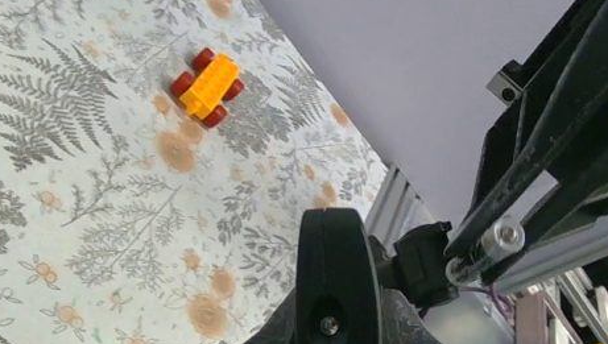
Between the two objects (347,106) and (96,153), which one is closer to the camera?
(96,153)

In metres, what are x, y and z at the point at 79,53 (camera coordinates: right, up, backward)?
(-0.206, 0.108, -0.561)

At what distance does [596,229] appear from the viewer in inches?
31.63

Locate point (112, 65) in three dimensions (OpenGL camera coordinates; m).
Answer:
(-0.184, 0.102, -0.584)

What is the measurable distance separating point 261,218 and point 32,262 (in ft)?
0.857

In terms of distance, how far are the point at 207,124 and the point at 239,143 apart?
0.051 m

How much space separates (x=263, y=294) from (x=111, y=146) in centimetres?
20.0

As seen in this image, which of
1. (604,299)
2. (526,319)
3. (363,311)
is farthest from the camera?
(604,299)

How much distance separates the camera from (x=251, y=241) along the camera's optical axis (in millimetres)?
600

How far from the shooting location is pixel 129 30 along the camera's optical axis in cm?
63.0

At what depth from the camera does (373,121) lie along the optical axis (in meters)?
0.938

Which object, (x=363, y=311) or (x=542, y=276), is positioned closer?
(x=363, y=311)

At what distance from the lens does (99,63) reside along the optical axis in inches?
22.54

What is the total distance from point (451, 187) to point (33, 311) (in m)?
0.700

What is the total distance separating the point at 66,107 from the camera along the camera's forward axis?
516 mm

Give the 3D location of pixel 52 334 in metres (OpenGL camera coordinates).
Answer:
(-0.175, -0.114, -0.403)

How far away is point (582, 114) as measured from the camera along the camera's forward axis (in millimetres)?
175

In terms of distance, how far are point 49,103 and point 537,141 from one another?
0.440m

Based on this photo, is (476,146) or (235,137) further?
(476,146)

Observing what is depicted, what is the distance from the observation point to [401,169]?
0.959 m

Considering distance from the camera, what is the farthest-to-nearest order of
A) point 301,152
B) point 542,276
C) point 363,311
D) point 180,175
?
point 542,276 > point 301,152 > point 180,175 > point 363,311

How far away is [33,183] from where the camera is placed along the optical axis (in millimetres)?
455

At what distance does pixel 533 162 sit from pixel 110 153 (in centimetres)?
42.6
